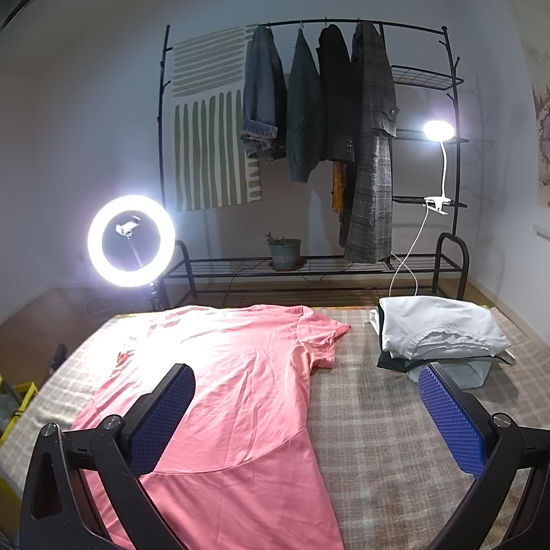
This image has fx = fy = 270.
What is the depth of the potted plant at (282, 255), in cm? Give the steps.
Physical size ≈ 14.7 cm
Edges: (282, 270), (283, 237)
Size in pixels = √((283 - 282)² + (270 - 237)²) = 33 px
Distance from the camera = focal length × physical size / size in pixels = 270 × 14.7 / 33 = 120.3 cm
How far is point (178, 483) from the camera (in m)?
0.239
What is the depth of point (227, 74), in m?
0.850
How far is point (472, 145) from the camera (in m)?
1.229
